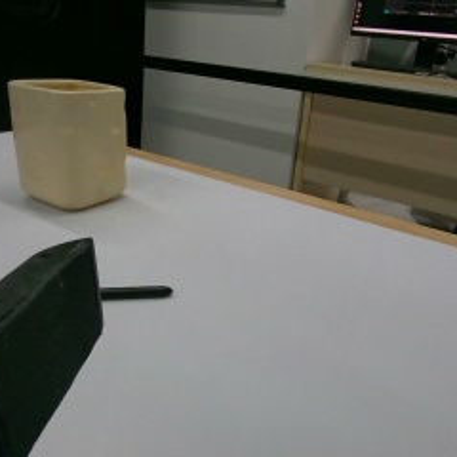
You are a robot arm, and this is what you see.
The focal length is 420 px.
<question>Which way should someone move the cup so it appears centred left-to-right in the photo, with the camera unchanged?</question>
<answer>Right.</answer>
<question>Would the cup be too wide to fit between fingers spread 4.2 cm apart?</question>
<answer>Yes.</answer>
